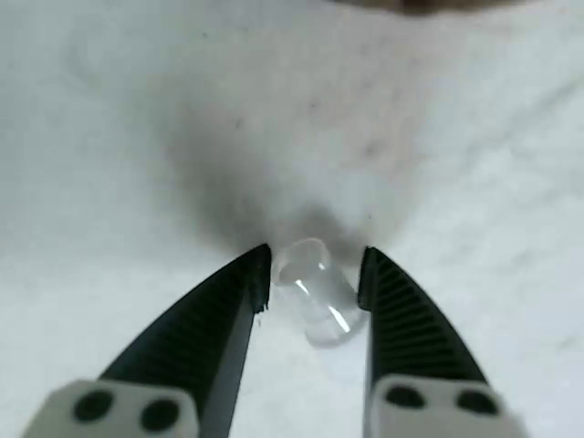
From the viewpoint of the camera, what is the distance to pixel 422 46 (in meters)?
0.121

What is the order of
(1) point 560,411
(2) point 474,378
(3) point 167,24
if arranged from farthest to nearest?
(1) point 560,411 > (3) point 167,24 > (2) point 474,378

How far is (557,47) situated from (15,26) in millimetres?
152

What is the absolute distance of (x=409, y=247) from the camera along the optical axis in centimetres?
15.0

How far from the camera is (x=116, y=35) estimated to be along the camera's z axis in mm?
108

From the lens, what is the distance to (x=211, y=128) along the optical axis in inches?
4.81

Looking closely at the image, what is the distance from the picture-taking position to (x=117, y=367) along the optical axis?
86 millimetres

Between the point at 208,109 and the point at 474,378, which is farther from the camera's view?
the point at 208,109

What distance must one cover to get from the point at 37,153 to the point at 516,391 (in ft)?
0.688

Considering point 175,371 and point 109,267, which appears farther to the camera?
point 109,267

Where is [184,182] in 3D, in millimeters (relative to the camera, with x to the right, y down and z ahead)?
(-36, -11, 128)

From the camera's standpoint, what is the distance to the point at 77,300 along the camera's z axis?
14.1 cm

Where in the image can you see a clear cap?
(315, 294)

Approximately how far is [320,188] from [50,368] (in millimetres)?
119

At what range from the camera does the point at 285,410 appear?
17.9 cm

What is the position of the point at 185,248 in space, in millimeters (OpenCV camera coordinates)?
(-39, 10, 139)

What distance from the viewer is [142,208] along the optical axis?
0.426 feet

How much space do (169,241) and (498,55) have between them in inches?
4.68
